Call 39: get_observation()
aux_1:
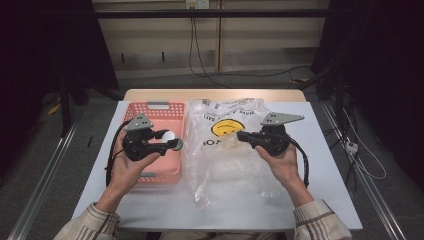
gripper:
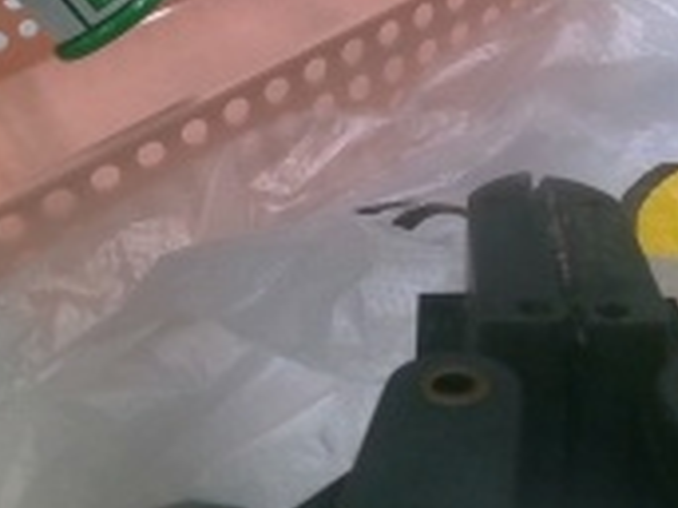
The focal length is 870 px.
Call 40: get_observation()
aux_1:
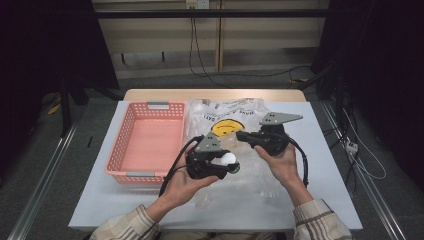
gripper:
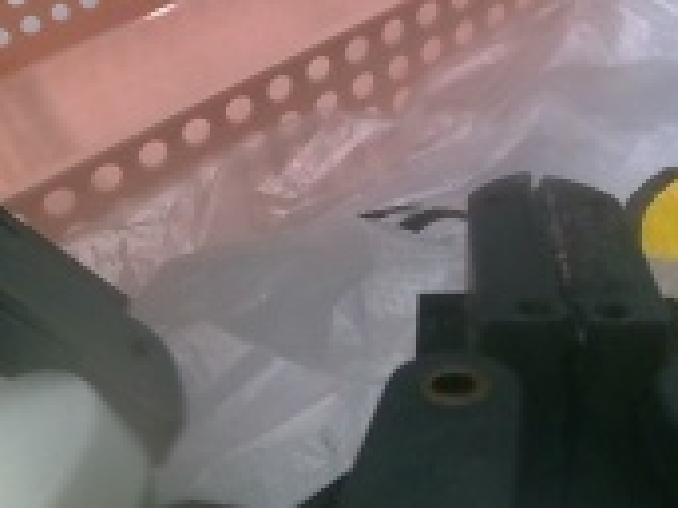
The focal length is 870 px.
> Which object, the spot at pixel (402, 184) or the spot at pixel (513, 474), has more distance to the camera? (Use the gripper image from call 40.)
The spot at pixel (402, 184).
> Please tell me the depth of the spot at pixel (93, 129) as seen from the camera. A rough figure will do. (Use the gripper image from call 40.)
41 cm.
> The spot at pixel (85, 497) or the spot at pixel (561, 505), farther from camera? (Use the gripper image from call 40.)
The spot at pixel (85, 497).
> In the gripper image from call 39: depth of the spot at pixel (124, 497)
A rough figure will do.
27 cm.
